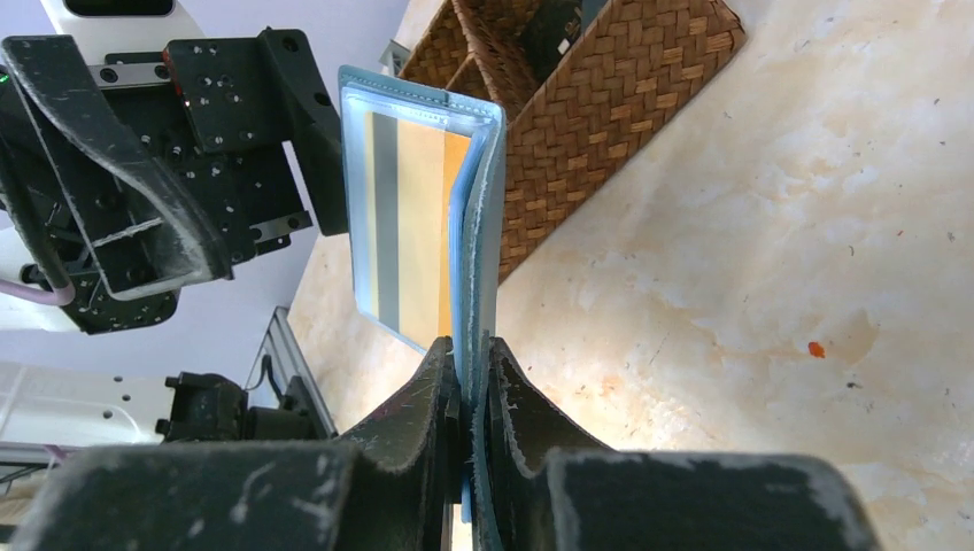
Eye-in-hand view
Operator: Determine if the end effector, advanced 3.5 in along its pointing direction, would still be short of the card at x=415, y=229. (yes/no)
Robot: no
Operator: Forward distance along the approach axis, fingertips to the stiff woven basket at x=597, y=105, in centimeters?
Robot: 15.7 cm
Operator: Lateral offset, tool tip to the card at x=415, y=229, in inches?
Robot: left 0.8 in
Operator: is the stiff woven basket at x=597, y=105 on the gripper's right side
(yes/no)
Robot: yes
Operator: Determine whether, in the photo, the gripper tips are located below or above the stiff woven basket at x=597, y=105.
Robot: below
